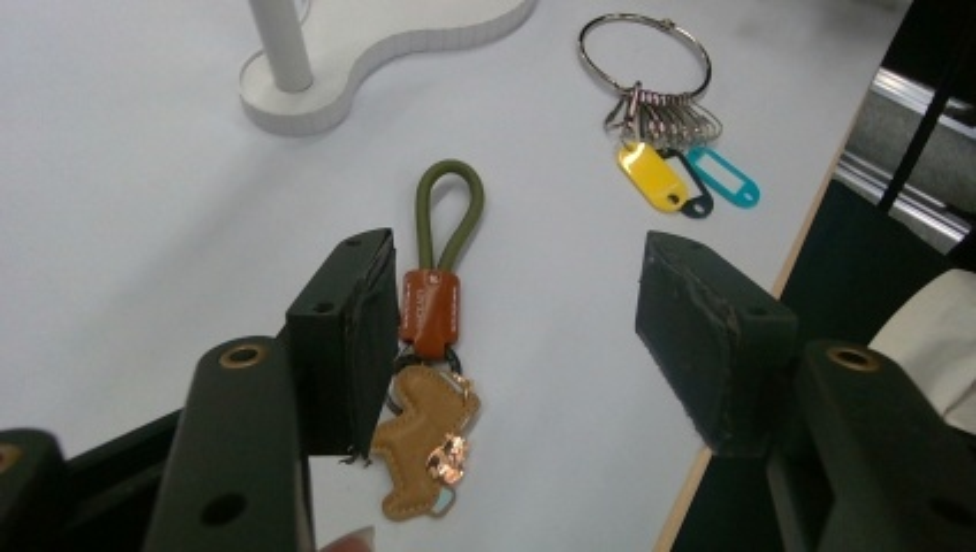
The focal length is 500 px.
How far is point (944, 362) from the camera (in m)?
0.310
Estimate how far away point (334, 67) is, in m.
0.276
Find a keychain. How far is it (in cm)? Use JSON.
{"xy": [417, 440], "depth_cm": 19.5}
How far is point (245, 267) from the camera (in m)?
0.230
